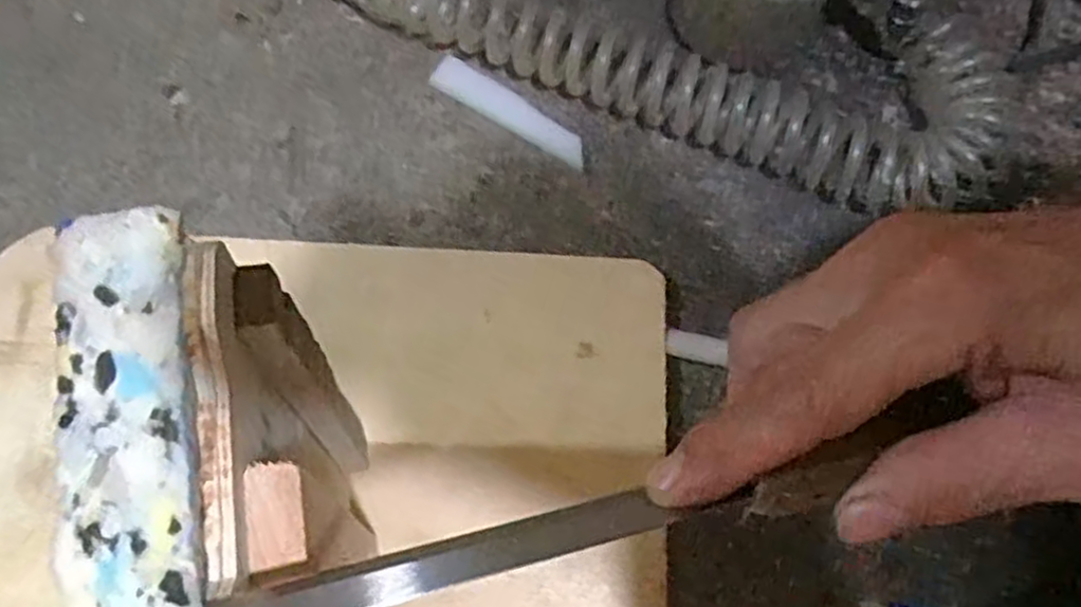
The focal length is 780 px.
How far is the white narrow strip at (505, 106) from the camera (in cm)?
59.1
